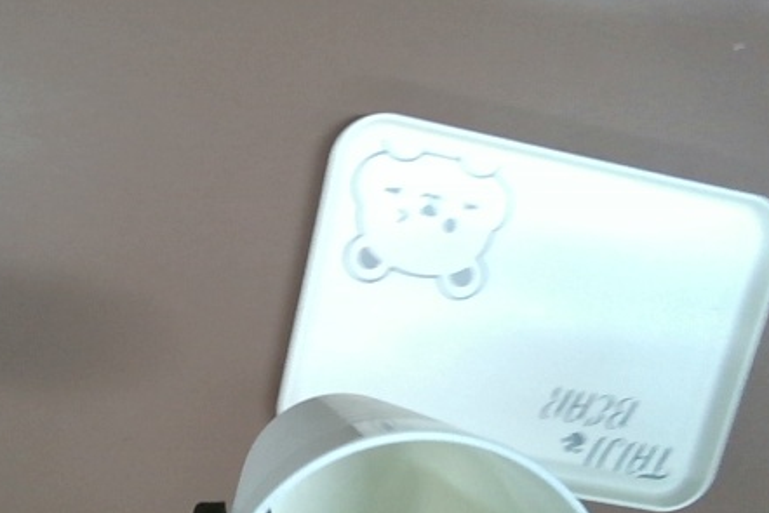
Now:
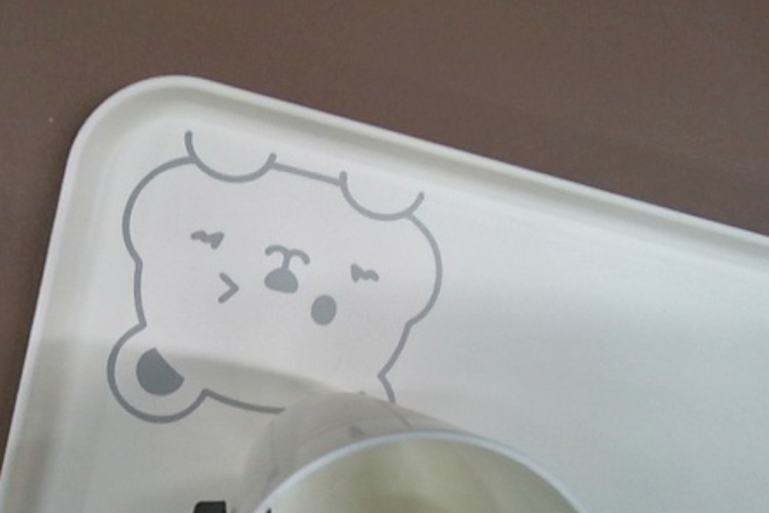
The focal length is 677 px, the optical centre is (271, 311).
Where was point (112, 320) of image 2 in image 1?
[345, 232]
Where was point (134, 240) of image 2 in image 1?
[356, 192]
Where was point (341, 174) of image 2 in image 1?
[459, 156]
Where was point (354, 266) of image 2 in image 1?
[465, 203]
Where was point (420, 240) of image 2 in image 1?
[499, 188]
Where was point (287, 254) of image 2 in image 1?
[432, 198]
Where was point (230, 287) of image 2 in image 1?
[403, 215]
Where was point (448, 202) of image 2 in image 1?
[513, 168]
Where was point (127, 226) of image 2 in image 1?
[353, 186]
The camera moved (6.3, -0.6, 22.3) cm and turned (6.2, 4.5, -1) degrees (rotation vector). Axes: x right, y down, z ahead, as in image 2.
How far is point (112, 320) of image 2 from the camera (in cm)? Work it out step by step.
Match in image 1: (345, 232)
Lens distortion: small
Without the rotation = (345, 232) rotated by (-6.2, -4.5, 1) degrees = (292, 307)
Disparity in x = 292 - 112 = 180 px
Pixels from centre = 292 - 271 = 21 px
Depth = (focal length * move right - pixels from centre * move ahead) / disparity = (677 * 6.3 - 21 * 22.3) / 180 = (4265.1 - 468.3) / 180 = 3796.8 / 180 = 21.1 cm
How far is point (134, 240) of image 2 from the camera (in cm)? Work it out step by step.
Match in image 1: (356, 192)
Lens distortion: small
Without the rotation = (356, 192) rotated by (-6.2, -4.5, 1) degrees = (303, 268)
Disparity in x = 303 - 134 = 169 px
Pixels from centre = 303 - 271 = 32 px
Depth = (focal length * move right - pixels from centre * move ahead) / disparity = (677 * 6.3 - 32 * 22.3) / 169 = (4265.1 - 713.6) / 169 = 3551.5 / 169 = 21.0 cm
